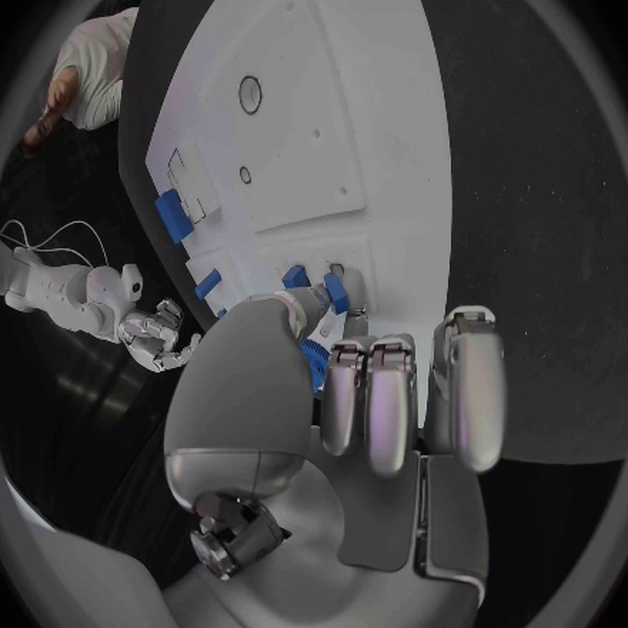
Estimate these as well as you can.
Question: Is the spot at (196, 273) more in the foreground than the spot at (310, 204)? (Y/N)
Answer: N

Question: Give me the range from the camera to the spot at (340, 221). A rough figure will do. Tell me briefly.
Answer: Depth: 127 millimeters.

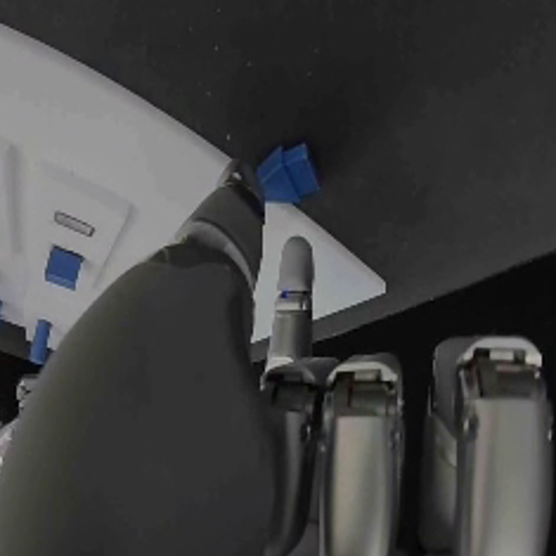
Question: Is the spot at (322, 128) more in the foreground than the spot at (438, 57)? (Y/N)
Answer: N

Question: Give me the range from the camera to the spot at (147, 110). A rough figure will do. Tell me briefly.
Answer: Depth: 119 millimeters.

